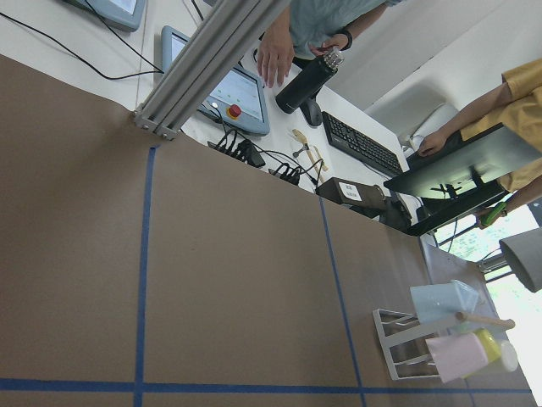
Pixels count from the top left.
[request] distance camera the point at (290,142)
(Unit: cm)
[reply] 112.0 centimetres
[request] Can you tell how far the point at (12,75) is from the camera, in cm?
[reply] 51.2 centimetres
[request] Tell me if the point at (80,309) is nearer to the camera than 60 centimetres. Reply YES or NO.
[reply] YES
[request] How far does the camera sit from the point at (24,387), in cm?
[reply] 36.4 centimetres
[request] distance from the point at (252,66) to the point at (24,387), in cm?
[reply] 102.6 centimetres
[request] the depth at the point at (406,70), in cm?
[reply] 225.2 centimetres
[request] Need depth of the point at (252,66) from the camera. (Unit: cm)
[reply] 118.6 centimetres
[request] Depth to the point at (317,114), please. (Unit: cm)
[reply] 126.4 centimetres
